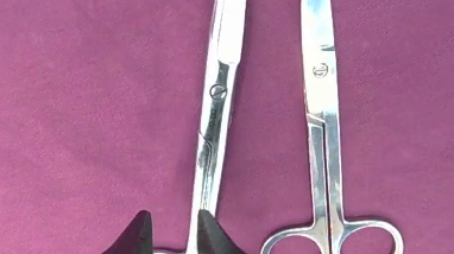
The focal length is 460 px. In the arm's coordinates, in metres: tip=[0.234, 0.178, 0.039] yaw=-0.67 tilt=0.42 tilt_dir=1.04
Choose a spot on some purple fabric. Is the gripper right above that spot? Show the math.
Purple fabric: pixel (5, 26)
Going straight down, the gripper lands at: (178, 186)
Gap right in the image ~ -0.055 m
Gap up in the image ~ 0.057 m
Image right, in the arm's axes = (cos(yaw), sin(yaw)) = (cos(-0.67), sin(-0.67)) = (0.784, -0.621)
Image up, in the arm's axes = (-sin(yaw), cos(yaw)) = (0.621, 0.784)
Move = gap right * image right + gap up * image up = -0.055 * (0.784, -0.621) + 0.057 * (0.621, 0.784) = (-0.008, 0.079) m
Goal = tip + move = (0.234, 0.178) + (-0.008, 0.079) = (0.226, 0.257) m
Distance to move = sqrt((-0.008)**2 + 0.079**2) = 0.079 m
Lined up (within 0.02 m)? 0.079 >= 0.02, so no
